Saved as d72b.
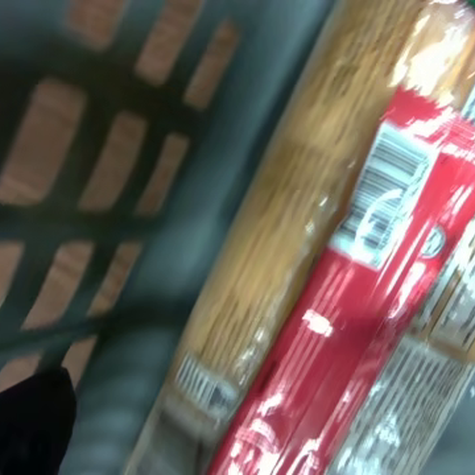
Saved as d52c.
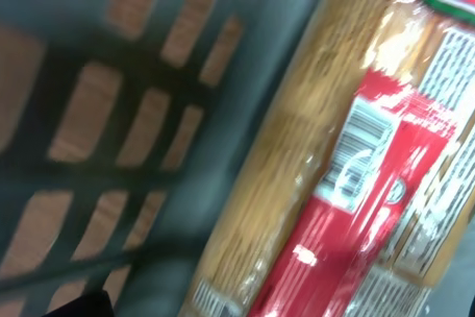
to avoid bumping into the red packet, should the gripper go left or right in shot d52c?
left
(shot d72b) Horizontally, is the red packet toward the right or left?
right
